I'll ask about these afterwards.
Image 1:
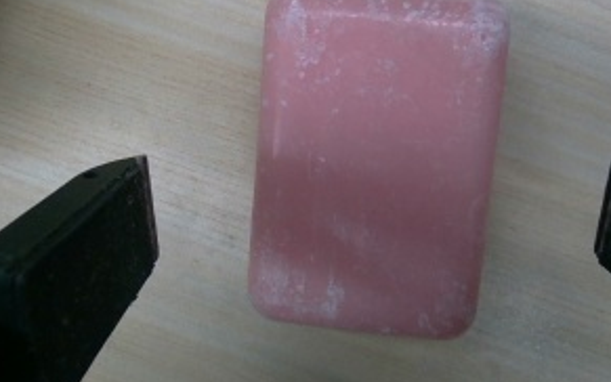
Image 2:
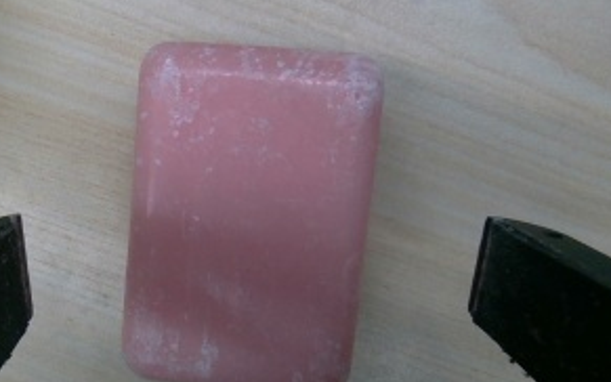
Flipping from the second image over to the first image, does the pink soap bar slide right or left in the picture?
Right

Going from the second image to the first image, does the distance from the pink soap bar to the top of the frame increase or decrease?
Decrease

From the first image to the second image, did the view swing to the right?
Yes

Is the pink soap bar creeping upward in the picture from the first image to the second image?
No

